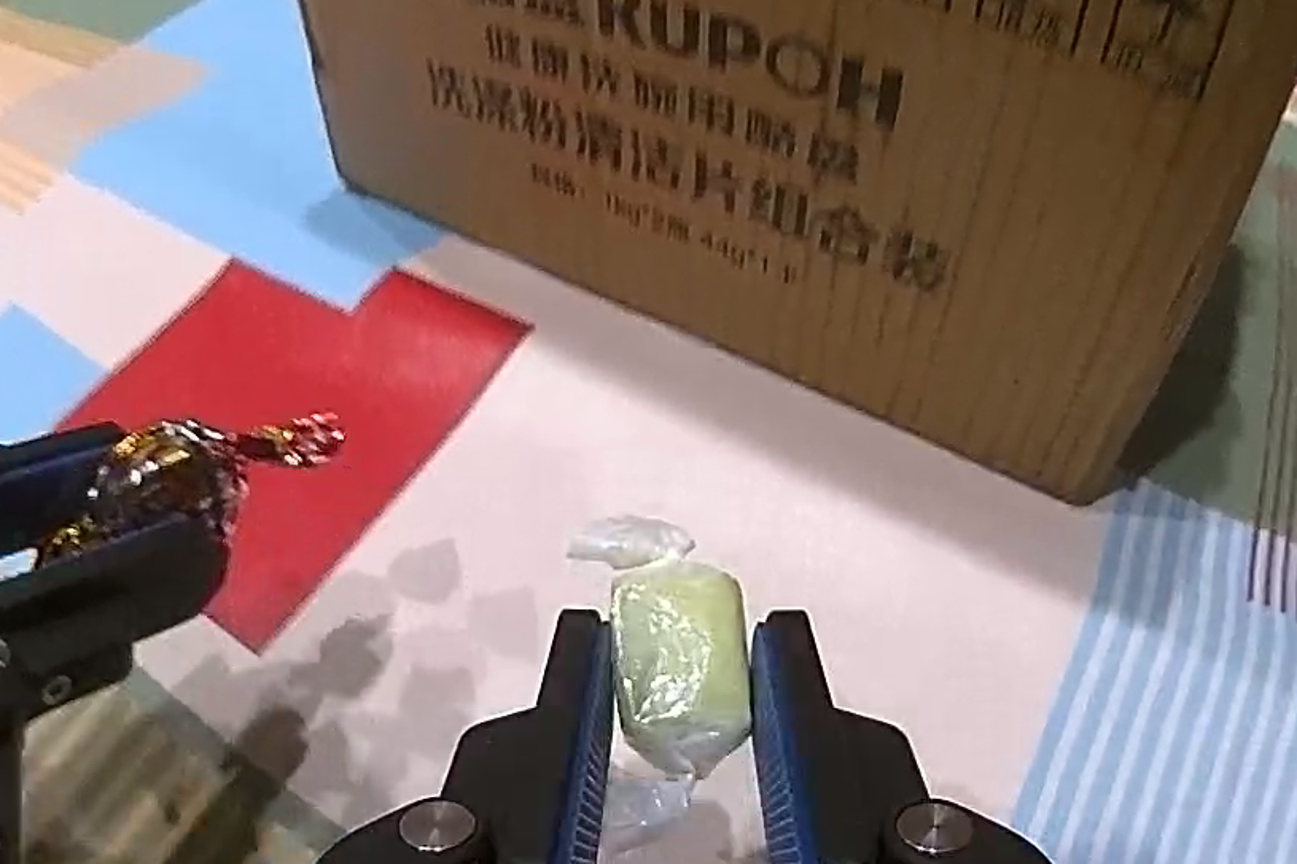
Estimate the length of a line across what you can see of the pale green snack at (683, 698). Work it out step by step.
True span ≈ 2.8 cm
Opposite edges: (675, 563), (688, 775)
Apparent span = sqrt((688 - 675)^2 + (775 - 563)^2) = 212 px
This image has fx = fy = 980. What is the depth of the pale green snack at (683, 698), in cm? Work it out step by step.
Distance = focal length * true span / apparent span = 980 * 2.8 / 212 = 12.9 cm
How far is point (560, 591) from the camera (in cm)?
19.4
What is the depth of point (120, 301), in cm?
25.0
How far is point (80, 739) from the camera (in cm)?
16.4
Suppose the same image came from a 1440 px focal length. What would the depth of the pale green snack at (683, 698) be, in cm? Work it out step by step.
Distance = focal length * true span / apparent span = 1440 * 2.8 / 212 = 19.0 cm
